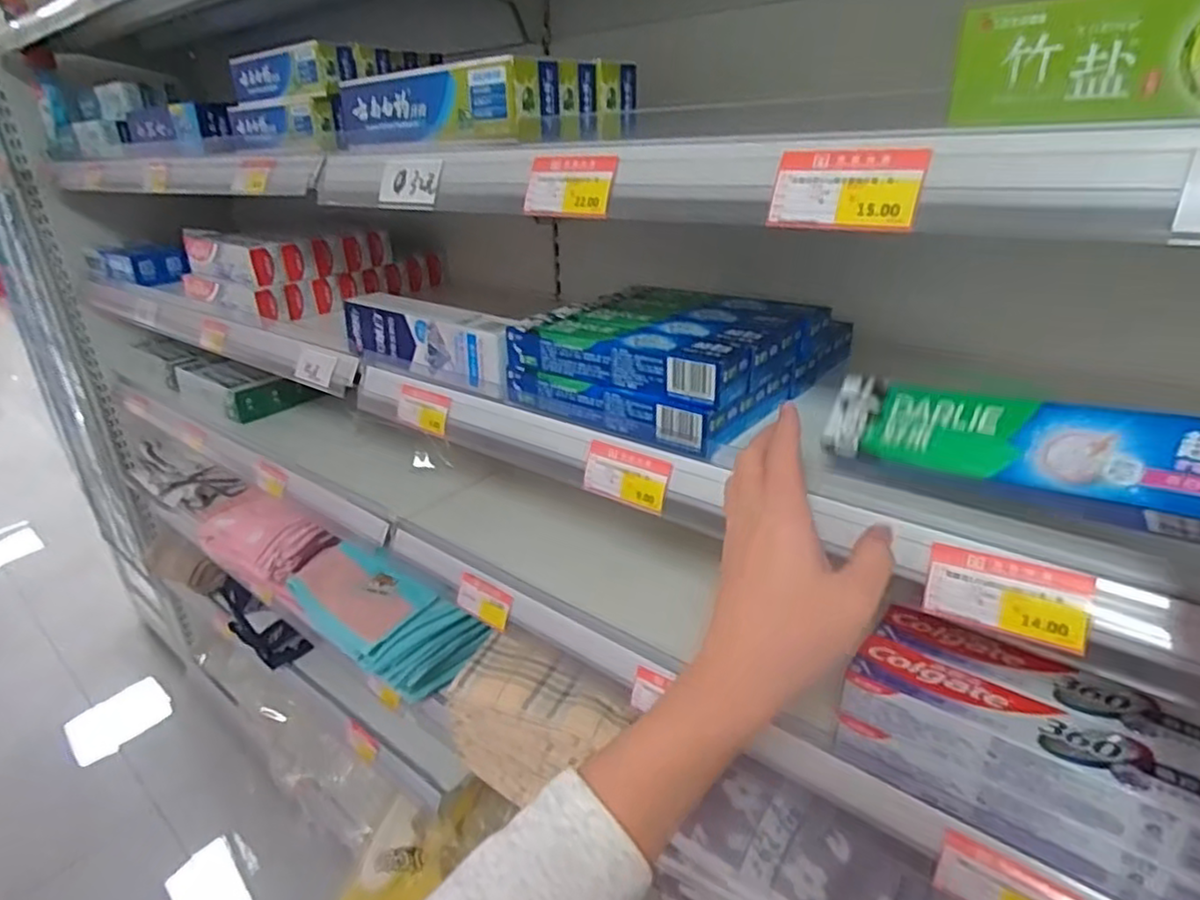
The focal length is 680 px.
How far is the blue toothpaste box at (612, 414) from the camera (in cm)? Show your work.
Edges: (508, 389), (738, 435)
True span ≈ 17.8 cm
Span in the image = √((738 - 508)² + (435 - 389)²) = 235 px
Depth = focal length · true span / span in the image = 680 · 17.8 / 235 = 51.5 cm
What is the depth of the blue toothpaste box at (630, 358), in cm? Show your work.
Edges: (508, 330), (752, 374)
True span ≈ 18.4 cm
Span in the image = √((752 - 508)² + (374 - 330)²) = 248 px
Depth = focal length · true span / span in the image = 680 · 18.4 / 248 = 50.5 cm
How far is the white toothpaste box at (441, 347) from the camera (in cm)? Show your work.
Edges: (345, 326), (507, 359)
True span ≈ 15.6 cm
Span in the image = √((507 - 345)² + (359 - 326)²) = 165 px
Depth = focal length · true span / span in the image = 680 · 15.6 / 165 = 64.3 cm
